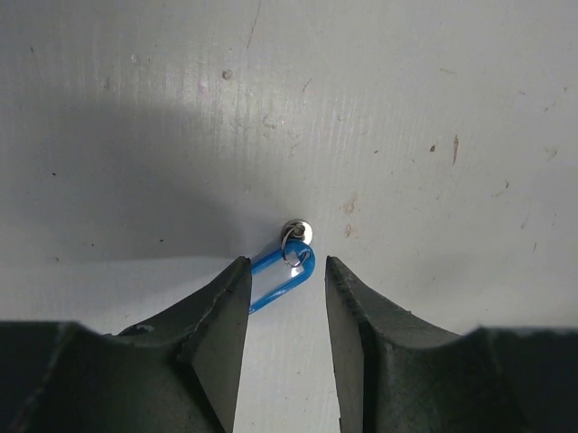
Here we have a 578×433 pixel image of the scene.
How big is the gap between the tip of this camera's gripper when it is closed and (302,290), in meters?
0.033

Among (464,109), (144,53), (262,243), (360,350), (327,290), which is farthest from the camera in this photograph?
(464,109)

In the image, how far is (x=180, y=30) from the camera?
115mm

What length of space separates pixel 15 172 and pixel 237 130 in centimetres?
7.3

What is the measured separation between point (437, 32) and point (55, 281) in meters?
0.186

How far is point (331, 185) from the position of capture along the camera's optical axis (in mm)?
162

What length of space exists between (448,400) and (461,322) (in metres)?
0.239

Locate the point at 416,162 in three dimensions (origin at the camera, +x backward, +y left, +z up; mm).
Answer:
(-178, -64, 29)

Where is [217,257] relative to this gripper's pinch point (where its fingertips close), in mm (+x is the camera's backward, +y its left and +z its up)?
(-1, 31, 2)

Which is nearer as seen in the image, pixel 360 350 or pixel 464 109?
pixel 360 350

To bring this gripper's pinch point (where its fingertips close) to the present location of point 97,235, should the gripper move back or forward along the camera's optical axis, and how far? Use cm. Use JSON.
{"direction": "back", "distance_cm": 2.3}

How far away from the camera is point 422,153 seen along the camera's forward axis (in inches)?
6.99

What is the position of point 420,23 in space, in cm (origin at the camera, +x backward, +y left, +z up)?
(-15.0, -5.6, 8.4)

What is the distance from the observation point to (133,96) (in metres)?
0.116

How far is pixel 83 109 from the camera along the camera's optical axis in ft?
0.365

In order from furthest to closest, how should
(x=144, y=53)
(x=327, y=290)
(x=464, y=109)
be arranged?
(x=464, y=109), (x=327, y=290), (x=144, y=53)

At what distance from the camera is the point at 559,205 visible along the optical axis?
249mm

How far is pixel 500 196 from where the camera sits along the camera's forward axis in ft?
0.712

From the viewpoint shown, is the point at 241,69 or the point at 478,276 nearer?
the point at 241,69

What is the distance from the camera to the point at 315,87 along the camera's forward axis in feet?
0.464

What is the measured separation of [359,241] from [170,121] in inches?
4.22

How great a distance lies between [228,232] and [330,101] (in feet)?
0.225

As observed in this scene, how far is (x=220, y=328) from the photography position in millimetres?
85

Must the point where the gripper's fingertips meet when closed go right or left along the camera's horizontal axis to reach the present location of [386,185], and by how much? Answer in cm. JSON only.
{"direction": "right", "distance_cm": 4.8}

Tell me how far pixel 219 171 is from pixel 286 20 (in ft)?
0.199

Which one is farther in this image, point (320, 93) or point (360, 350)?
point (320, 93)

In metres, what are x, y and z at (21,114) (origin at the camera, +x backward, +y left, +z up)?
(-0.105, 0.080, 0.032)
